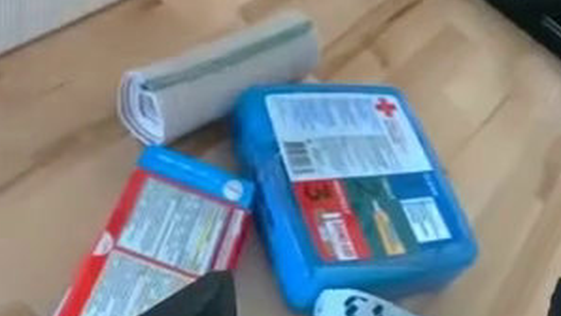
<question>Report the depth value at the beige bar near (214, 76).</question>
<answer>16.5 in.</answer>
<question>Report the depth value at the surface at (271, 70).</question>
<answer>17.8 in.</answer>
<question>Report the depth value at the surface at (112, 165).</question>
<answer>16.2 in.</answer>
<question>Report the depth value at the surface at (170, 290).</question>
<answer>13.7 in.</answer>
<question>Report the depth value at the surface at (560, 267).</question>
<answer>19.1 in.</answer>
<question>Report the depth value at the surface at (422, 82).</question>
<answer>22.4 in.</answer>
